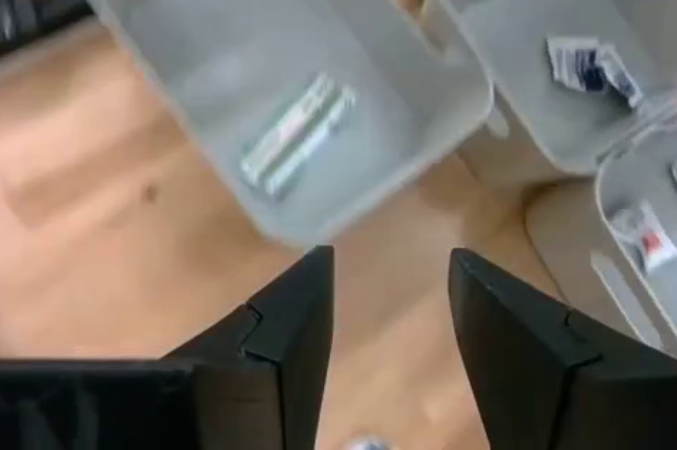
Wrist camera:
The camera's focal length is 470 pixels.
I'm trying to aim at the bin seen at (243, 12) — tell me the sideways and up/down shift. Measure in centimeters. Format: JSON Use signs: + is right and down.
=> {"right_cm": -8.1, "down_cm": -6.5}
Would the gripper still be short of the bin seen at (243, 12) after advancing 9.6 centimeters in the direction it points? Format: JSON
=> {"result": true}
